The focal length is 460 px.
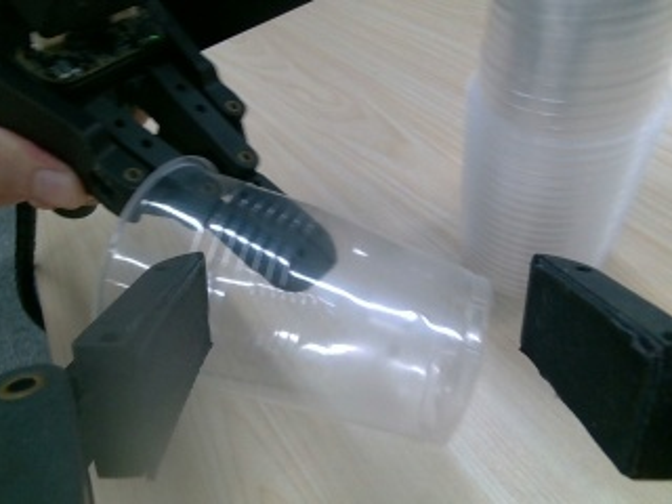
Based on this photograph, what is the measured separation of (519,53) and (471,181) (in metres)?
0.060

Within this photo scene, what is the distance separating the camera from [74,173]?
0.142 metres

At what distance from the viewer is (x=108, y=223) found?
317 millimetres

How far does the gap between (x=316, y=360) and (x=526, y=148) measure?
0.351 feet

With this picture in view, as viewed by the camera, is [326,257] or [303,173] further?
[303,173]

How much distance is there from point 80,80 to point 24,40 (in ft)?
0.061

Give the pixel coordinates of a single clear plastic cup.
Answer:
(355, 337)

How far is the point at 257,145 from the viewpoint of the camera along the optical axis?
348 millimetres

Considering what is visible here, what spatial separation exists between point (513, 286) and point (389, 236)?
76mm

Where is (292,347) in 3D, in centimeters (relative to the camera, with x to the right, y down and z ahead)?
(-1.2, 2.7, 12.9)

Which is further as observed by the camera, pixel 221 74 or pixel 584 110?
pixel 221 74

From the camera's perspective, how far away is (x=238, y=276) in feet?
0.418

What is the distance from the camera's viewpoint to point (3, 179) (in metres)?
0.140

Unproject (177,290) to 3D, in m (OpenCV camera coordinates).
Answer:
(-0.028, 0.007, 0.079)

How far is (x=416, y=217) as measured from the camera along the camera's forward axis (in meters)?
0.271

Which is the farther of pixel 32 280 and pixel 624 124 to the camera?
pixel 32 280

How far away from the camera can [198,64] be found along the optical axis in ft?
0.541

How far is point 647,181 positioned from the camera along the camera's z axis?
0.258 m
